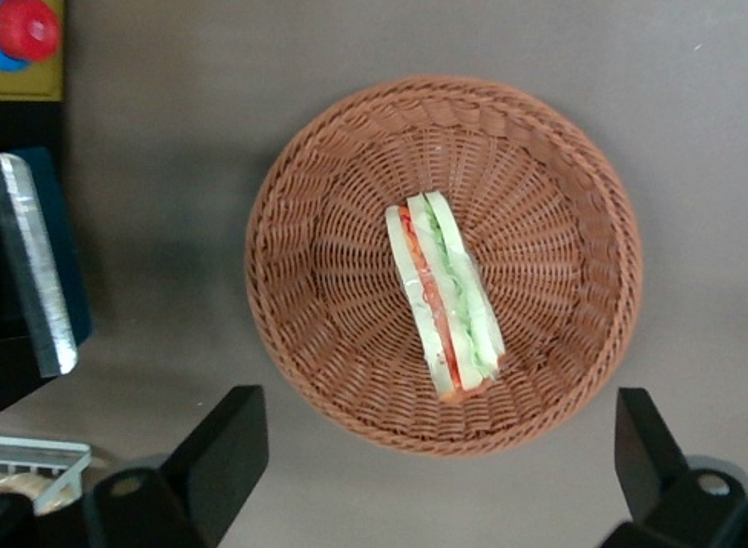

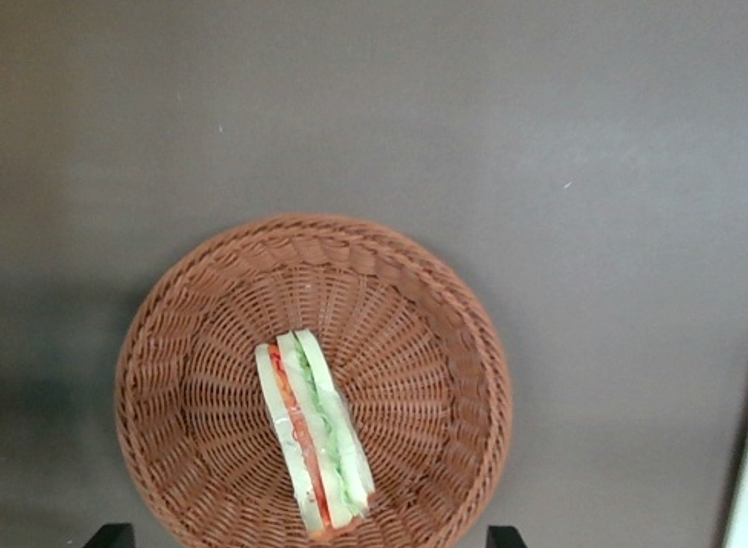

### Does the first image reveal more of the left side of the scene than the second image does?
yes

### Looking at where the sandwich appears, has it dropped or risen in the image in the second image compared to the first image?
dropped

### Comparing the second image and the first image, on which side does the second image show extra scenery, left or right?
right

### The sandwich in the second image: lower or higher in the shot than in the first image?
lower

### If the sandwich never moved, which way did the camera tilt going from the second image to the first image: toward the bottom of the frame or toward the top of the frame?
toward the bottom of the frame

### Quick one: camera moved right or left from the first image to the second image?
right

